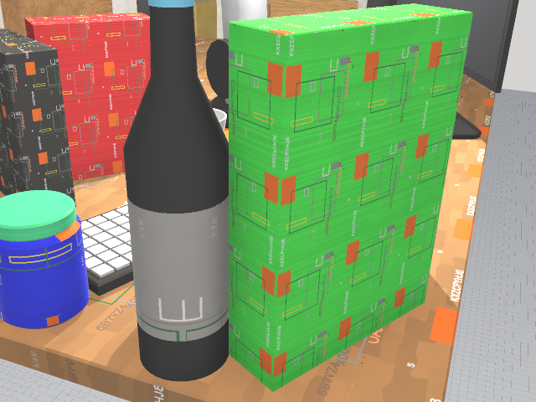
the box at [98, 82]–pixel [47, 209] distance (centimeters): 32.6
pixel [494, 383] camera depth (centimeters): 167.8
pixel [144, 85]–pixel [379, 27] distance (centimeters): 49.2
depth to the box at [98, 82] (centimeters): 79.4
